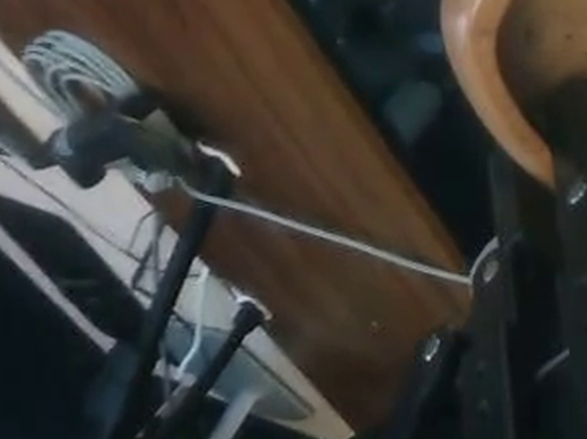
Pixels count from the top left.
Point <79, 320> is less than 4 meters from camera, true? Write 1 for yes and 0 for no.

1

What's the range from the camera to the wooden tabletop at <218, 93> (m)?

0.83 meters, roughly.

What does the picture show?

A blurry, tilted view of a brown wooden surface with a coiled pale cable, a pale cord stretched across it, dark rod-like parts, and a rounded orange-tan object at the upper right.

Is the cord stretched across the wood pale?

Yes

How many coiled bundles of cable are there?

One

